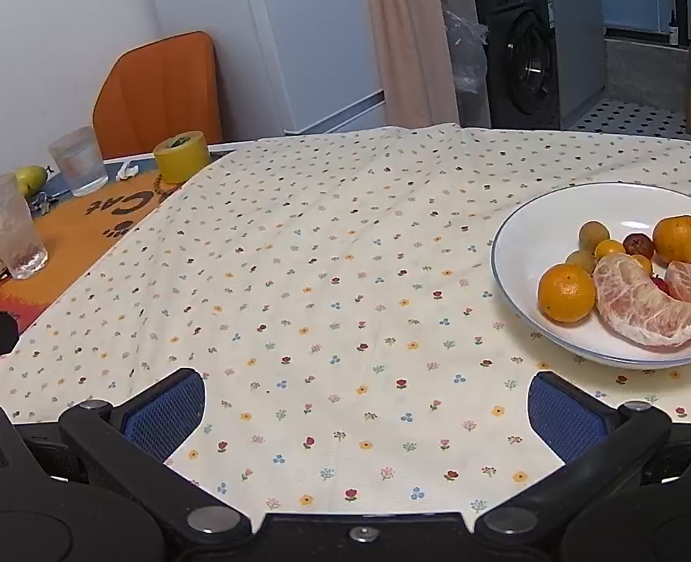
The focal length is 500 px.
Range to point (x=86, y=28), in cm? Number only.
119.9
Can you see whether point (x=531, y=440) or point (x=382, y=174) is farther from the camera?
point (x=382, y=174)
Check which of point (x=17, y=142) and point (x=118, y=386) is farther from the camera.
point (x=17, y=142)
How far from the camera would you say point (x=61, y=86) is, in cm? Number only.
121.6
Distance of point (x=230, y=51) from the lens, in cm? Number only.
116.2
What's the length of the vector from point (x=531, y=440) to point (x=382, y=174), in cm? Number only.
37.1
